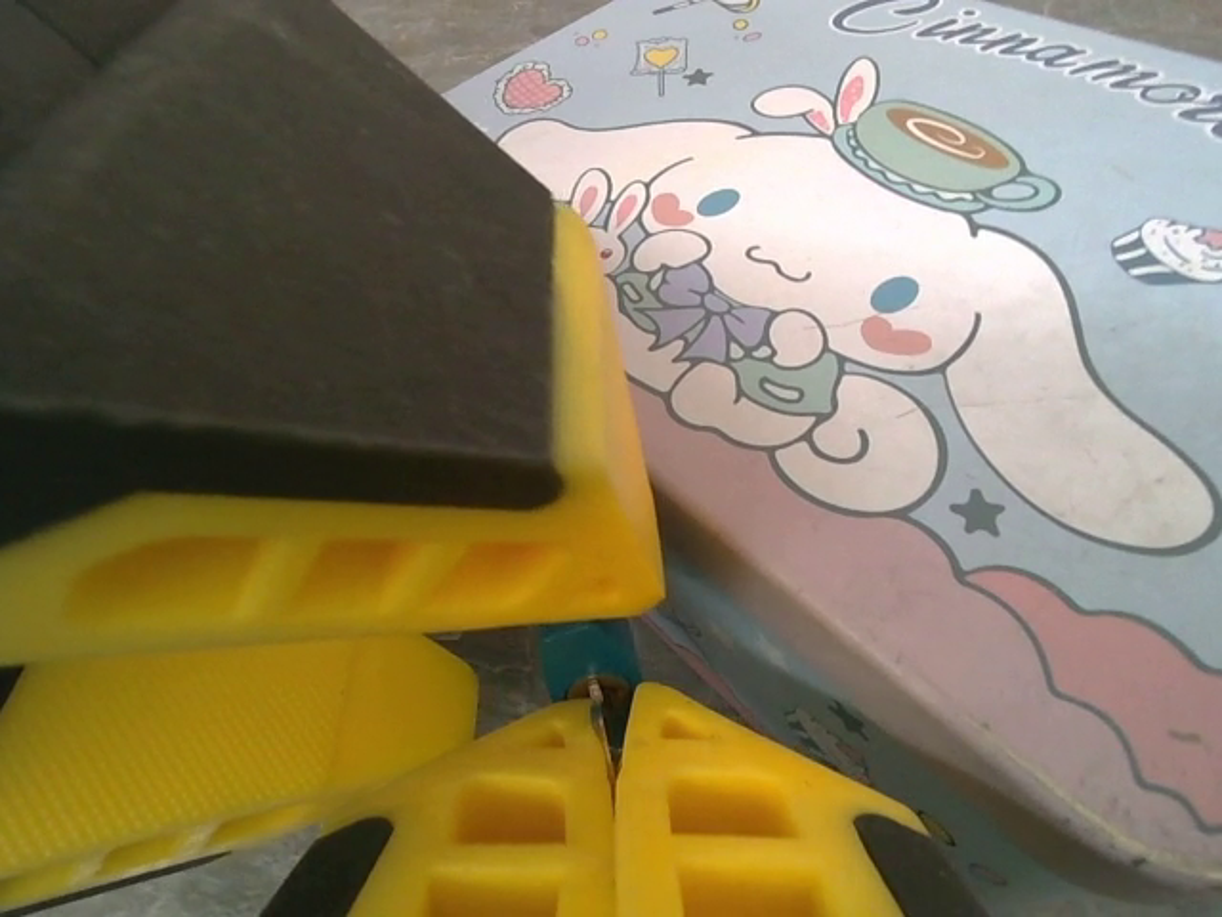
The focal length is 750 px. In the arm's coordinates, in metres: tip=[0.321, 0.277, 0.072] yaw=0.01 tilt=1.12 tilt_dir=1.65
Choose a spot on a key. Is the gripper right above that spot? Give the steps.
Key: at (596, 690)
Going straight down, the gripper lands at: (621, 733)
Error right in the image ≈ -0.002 m
Error up in the image ≈ 0.003 m
Image right, in the arm's axes = (cos(yaw), sin(yaw)) = (cos(0.01), sin(0.01)) = (1.000, 0.010)
Image up, in the arm's axes = (-sin(yaw), cos(yaw)) = (-0.010, 1.000)
Move = error right · image right + error up · image up = -0.002 · (1.000, 0.010) + 0.003 · (-0.010, 1.000) = (-0.002, 0.003) m
Goal = tip + move = (0.321, 0.277) + (-0.002, 0.003) = (0.319, 0.280) m
Length of the move = √((-0.002)² + 0.003²) = 0.004 m
Lined up (within 0.02 m)? 0.004 < 0.02, so yes
